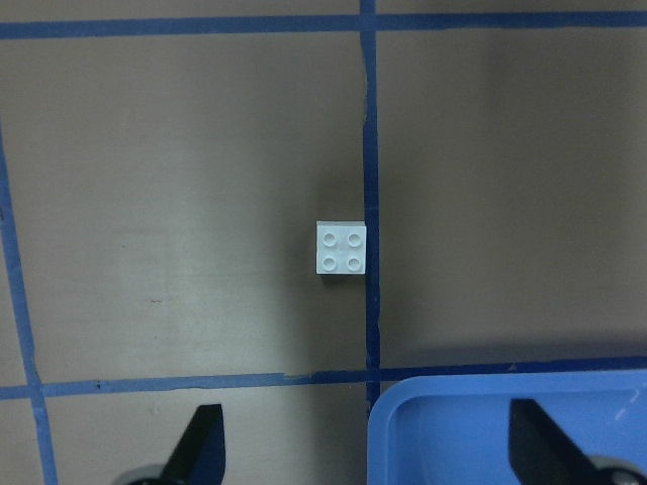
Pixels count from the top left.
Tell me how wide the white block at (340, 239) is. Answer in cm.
3.1 cm wide.

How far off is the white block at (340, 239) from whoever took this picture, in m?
Roughly 0.299 m.

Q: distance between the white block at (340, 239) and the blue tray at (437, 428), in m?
Best guess: 0.165 m.

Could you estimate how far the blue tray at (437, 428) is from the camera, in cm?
The blue tray at (437, 428) sits about 34.7 cm away.

